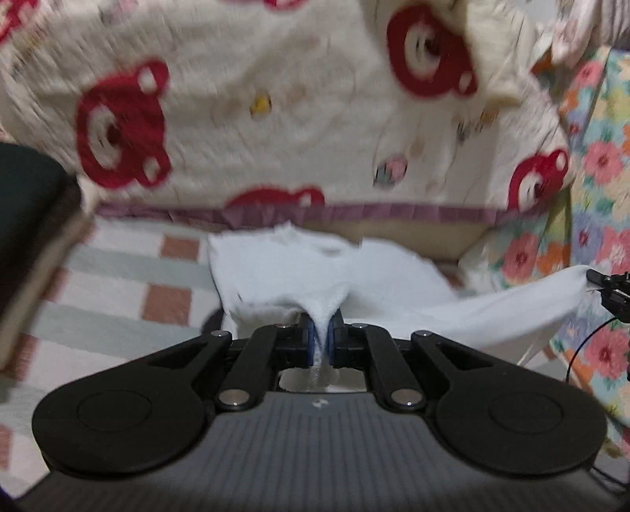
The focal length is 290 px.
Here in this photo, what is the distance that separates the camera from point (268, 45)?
41.7cm

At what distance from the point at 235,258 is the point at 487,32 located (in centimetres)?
72.9

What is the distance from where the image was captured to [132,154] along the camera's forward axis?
455 mm

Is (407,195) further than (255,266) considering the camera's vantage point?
Yes

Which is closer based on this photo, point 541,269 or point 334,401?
point 334,401

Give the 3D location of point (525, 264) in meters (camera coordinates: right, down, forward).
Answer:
(0.638, 0.062, 0.740)

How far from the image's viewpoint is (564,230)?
663 mm

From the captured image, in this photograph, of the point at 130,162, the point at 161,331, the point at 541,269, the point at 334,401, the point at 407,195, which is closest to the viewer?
the point at 334,401

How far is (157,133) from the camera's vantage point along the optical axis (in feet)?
1.469

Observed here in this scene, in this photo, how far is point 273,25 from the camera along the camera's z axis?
40.2 cm

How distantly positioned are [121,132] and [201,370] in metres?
0.548

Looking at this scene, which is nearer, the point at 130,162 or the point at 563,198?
the point at 130,162

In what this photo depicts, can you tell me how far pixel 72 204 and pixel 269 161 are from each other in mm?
368

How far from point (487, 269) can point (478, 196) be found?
0.232 metres

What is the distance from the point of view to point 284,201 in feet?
1.871

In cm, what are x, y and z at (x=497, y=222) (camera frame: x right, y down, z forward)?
(46.4, -5.7, 66.0)

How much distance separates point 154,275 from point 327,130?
1.273 ft

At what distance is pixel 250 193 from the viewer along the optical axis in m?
0.548

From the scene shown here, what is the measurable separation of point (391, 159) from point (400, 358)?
21.52 inches

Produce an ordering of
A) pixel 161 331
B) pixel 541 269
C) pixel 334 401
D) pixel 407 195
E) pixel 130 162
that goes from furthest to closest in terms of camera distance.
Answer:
1. pixel 541 269
2. pixel 407 195
3. pixel 130 162
4. pixel 161 331
5. pixel 334 401

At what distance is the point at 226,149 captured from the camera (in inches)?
19.54

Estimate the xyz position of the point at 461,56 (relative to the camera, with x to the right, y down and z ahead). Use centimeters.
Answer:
(31.0, -40.5, 48.4)

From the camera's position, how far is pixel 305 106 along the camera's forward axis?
0.487 m
